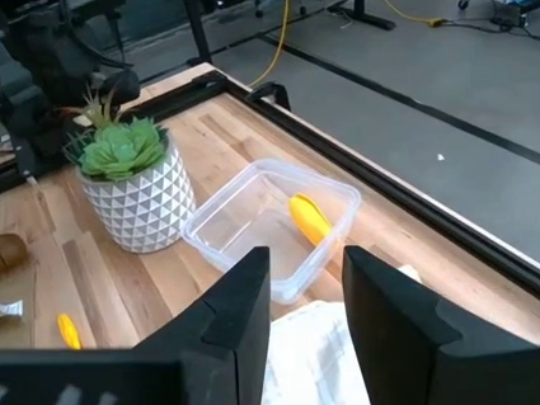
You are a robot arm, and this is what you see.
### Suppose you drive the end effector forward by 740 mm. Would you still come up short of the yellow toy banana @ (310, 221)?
No

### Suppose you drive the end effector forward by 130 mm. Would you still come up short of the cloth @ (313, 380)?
Yes

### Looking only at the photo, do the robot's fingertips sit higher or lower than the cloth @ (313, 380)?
Higher

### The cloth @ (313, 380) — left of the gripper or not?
No

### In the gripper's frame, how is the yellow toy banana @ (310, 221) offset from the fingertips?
Right: 36 mm / down: 158 mm / forward: 370 mm

